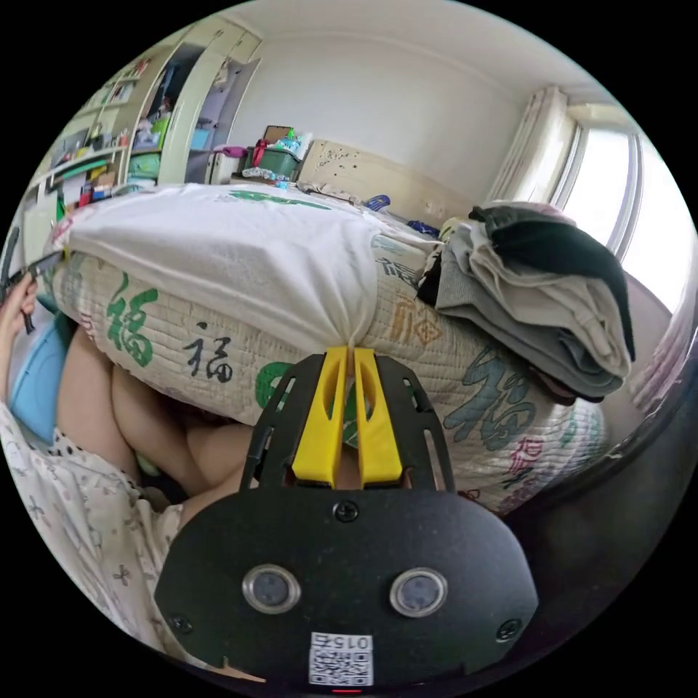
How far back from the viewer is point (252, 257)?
0.172 metres

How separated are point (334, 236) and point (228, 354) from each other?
221mm

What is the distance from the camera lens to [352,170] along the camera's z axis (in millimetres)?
1877

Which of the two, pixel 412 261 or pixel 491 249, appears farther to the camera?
pixel 412 261

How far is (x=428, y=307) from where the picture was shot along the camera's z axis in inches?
10.02

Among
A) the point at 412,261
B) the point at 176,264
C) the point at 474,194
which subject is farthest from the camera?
the point at 474,194

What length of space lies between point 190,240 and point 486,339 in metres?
0.384

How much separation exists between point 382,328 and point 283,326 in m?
0.102

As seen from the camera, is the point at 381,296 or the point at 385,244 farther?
the point at 385,244

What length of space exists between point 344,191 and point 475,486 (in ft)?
8.589

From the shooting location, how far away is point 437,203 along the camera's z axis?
2.070m

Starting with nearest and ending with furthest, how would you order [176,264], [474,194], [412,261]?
1. [176,264]
2. [412,261]
3. [474,194]

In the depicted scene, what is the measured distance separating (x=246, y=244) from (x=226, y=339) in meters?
0.101

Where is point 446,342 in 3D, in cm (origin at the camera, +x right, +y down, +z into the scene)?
(11.6, -1.6, 22.9)

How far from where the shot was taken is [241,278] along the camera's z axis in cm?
17.5

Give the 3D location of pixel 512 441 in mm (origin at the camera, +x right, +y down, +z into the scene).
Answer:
(250, 132, 240)

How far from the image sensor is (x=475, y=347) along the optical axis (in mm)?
235

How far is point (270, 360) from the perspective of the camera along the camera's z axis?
0.676 feet

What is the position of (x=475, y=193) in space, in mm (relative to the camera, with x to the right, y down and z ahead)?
(1668, -2127, 1911)

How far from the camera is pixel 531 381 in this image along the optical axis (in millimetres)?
240

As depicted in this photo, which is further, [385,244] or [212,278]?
[385,244]

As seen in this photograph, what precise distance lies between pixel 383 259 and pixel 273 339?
0.837 feet

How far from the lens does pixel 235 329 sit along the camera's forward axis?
7.67 inches
